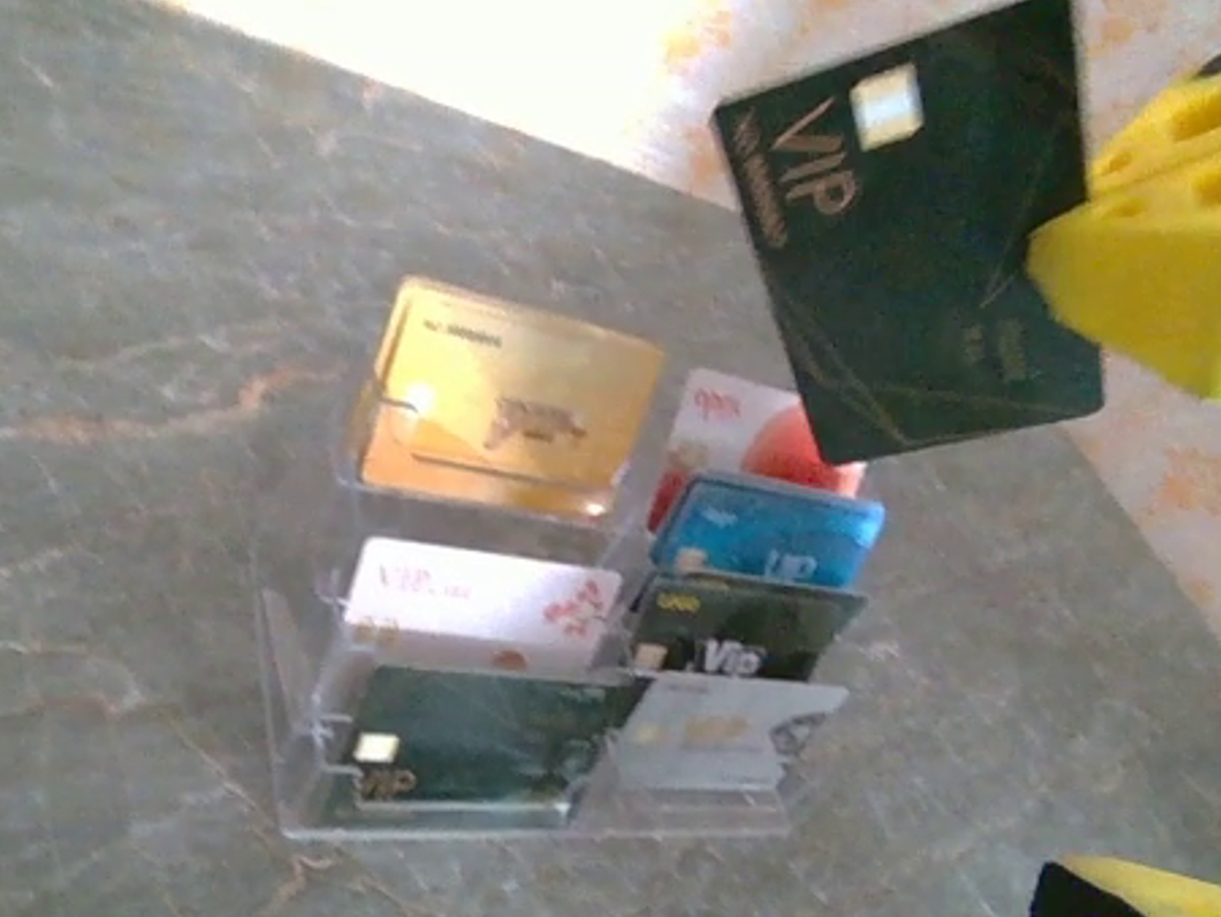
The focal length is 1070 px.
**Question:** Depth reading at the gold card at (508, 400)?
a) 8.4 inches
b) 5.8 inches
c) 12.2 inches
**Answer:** c) 12.2 inches

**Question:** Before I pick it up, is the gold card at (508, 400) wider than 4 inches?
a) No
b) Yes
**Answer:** a) No

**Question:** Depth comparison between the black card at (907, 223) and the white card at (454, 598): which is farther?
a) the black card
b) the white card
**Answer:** b) the white card

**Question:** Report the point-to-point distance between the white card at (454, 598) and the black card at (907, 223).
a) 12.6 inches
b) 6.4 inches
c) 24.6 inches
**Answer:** b) 6.4 inches

